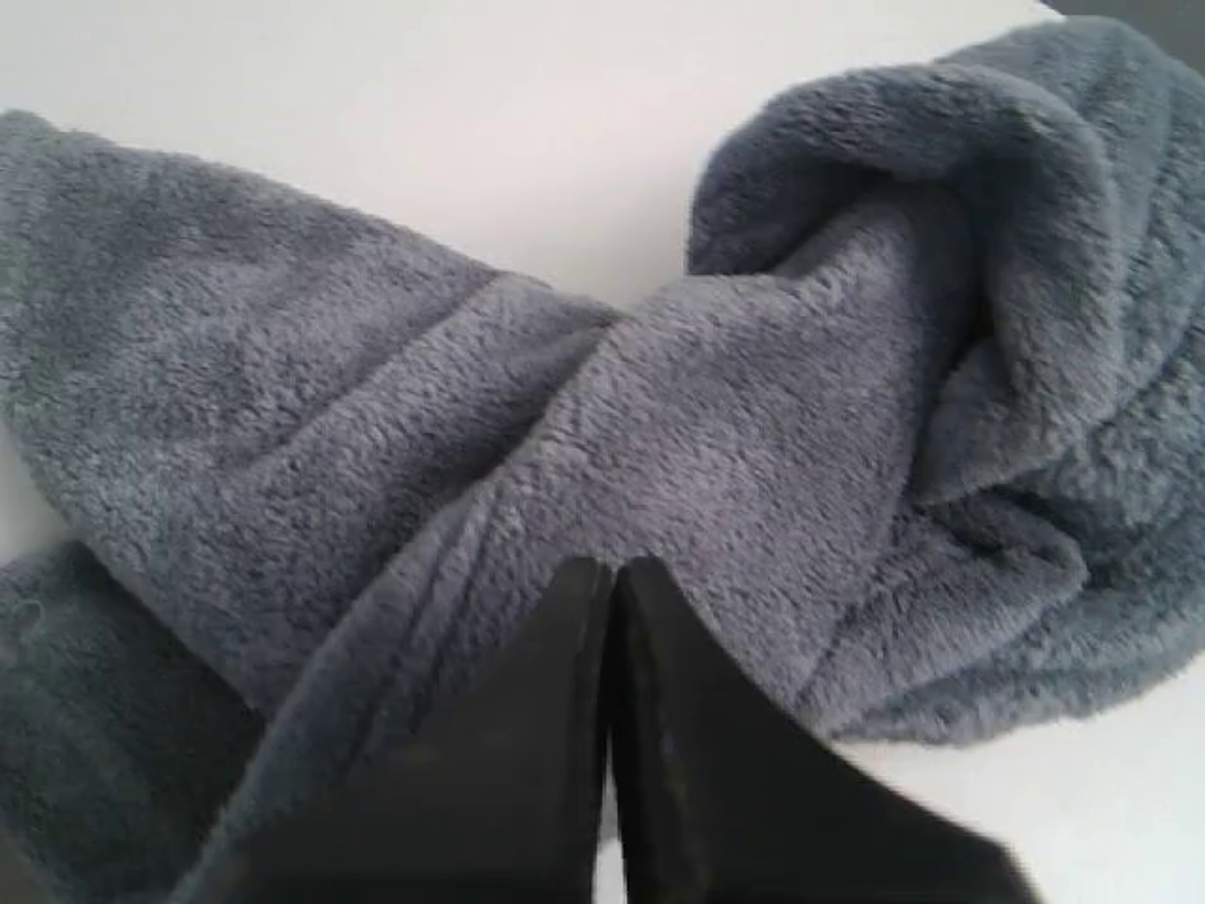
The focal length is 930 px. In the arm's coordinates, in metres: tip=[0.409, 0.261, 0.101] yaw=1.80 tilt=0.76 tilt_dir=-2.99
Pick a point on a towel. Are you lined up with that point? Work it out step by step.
Towel: at (900, 428)
Spot straight below the gripper: (560, 737)
Gap right in the picture ≈ 0.059 m
Gap up in the picture ≈ 0.052 m
Picture right, in the arm's axes = (cos(yaw), sin(yaw)) = (cos(1.80), sin(1.80)) = (-0.227, 0.974)
Picture up, in the arm's axes = (-sin(yaw), cos(yaw)) = (-0.974, -0.227)
Move = gap right · picture right + gap up · picture up = 0.059 · (-0.227, 0.974) + 0.052 · (-0.974, -0.227) = (-0.064, 0.046) m
Goal = tip + move = (0.409, 0.261) + (-0.064, 0.046) = (0.345, 0.307) m
Distance to move = √((-0.064)² + 0.046²) = 0.079 m
Lined up (within 0.02 m)? 0.079 ≥ 0.02, so no
